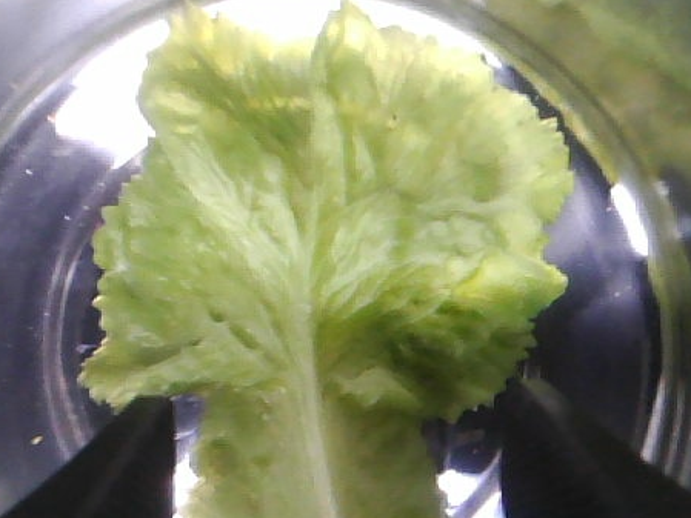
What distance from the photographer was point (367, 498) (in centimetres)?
13.1

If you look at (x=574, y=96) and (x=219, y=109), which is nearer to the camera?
(x=219, y=109)

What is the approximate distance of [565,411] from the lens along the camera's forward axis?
0.108 meters

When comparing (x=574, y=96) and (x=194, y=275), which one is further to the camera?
(x=574, y=96)

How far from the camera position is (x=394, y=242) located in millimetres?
128

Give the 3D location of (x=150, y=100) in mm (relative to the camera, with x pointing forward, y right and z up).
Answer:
(133, -34, 28)

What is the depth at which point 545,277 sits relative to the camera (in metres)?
0.138

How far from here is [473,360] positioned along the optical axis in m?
0.139

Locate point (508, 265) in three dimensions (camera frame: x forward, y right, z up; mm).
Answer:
(131, 28, -1)

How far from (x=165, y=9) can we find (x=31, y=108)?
0.042m

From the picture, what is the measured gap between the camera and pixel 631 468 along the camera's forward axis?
0.093 meters

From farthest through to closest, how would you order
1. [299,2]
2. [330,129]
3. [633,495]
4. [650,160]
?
1. [299,2]
2. [650,160]
3. [330,129]
4. [633,495]

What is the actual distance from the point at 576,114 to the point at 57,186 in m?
0.114

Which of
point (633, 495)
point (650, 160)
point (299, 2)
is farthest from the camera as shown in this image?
point (299, 2)

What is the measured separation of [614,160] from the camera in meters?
0.152

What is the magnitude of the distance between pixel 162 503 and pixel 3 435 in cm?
6.2

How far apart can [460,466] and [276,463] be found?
1.77 inches

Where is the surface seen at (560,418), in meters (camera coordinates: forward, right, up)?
(0.105, 0.029, -0.022)

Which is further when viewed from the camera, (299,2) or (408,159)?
(299,2)

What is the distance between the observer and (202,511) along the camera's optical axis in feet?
0.455

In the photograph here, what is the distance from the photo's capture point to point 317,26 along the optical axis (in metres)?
0.140

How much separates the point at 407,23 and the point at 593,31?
0.039m

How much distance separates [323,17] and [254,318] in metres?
0.063
